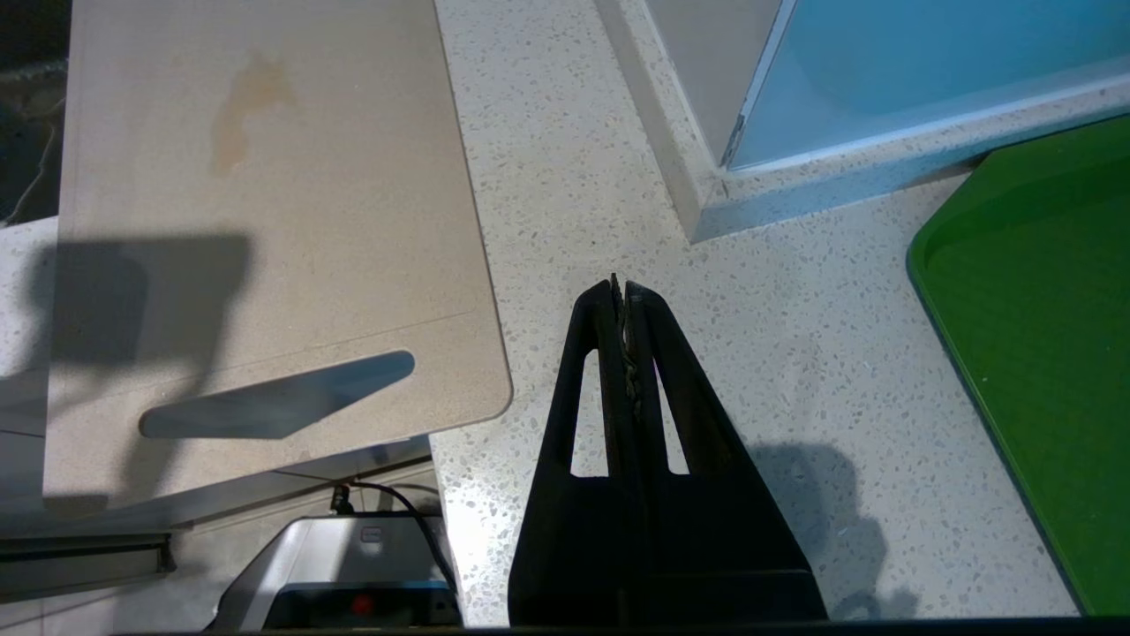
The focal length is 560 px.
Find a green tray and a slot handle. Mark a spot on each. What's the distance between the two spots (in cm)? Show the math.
Green tray: at (1041, 354), depth ≈ 30.4 cm
Slot handle: at (274, 403), depth ≈ 31.2 cm
Gap across the image ≈ 42.7 cm
Depth gap = 31.2 − 30.4 = 0.8 cm
Total distance = √(gap across the image² + depth gap²) = √(42.7² + 0.8²) = 42.7 cm
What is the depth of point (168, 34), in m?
0.400
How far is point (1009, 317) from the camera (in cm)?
31.1
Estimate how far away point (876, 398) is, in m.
0.300
